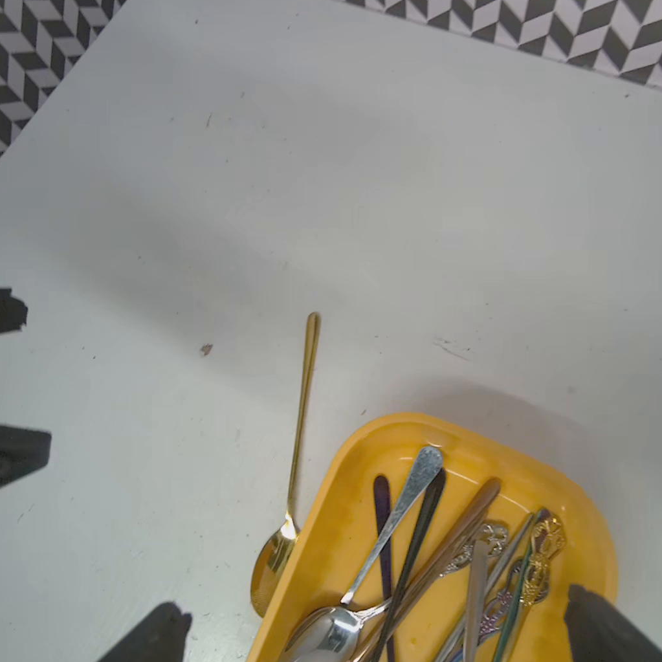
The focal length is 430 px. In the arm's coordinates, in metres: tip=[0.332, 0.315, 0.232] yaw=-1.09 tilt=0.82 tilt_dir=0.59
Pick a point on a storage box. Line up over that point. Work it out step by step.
Storage box: pixel (590, 517)
Where the gripper would land: (385, 562)
Gap right in the picture ≈ 0.111 m
Gap up in the picture ≈ 0.025 m
Picture right, in the arm's axes = (cos(yaw), sin(yaw)) = (cos(-1.09), sin(-1.09)) = (0.462, -0.887)
Picture up, in the arm's axes = (-sin(yaw), cos(yaw)) = (0.887, 0.462)
Move = gap right · picture right + gap up · picture up = 0.111 · (0.462, -0.887) + 0.025 · (0.887, 0.462) = (0.073, -0.087) m
Target = tip + move = (0.332, 0.315) + (0.073, -0.087) = (0.405, 0.228) m
Length of the move = √(0.073² + (-0.087)²) = 0.114 m
Lined up to begin with (within 0.02 m)? 0.114 ≥ 0.02, so no
